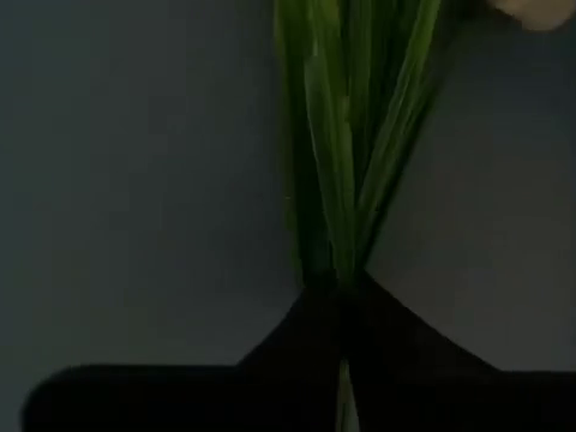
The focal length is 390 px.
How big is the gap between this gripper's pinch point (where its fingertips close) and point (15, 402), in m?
0.099

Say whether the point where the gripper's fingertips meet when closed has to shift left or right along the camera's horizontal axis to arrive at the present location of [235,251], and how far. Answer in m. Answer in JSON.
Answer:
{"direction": "left", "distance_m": 0.028}

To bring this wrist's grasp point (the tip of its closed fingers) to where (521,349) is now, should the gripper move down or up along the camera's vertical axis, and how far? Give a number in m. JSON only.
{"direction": "down", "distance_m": 0.021}

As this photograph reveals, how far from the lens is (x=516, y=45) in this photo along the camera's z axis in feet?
0.302

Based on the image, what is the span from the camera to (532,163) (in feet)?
0.319

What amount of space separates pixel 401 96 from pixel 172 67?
5.4 cm

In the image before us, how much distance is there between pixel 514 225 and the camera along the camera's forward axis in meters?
0.102

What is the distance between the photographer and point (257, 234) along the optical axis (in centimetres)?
10.0

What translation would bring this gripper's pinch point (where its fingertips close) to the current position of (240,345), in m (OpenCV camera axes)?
(-0.029, 0.017, 0.002)

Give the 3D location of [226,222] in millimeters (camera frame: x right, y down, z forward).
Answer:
(-15, 2, 99)

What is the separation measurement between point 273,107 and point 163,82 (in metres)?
0.025

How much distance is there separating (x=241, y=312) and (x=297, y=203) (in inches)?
1.30

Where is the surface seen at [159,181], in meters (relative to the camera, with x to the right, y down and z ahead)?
(-0.031, -0.008, 0.096)

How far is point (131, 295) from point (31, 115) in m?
0.049

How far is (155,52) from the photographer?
88mm

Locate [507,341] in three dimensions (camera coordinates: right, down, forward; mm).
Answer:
(65, 37, 112)

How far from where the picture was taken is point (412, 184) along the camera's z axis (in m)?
0.101

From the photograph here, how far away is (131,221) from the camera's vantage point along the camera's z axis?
9.8 cm

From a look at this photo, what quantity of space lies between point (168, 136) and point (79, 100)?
0.068 feet

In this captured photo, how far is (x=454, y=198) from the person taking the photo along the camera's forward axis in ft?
0.327

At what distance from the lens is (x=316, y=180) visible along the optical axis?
0.331ft

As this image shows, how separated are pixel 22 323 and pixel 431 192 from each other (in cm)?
11.3
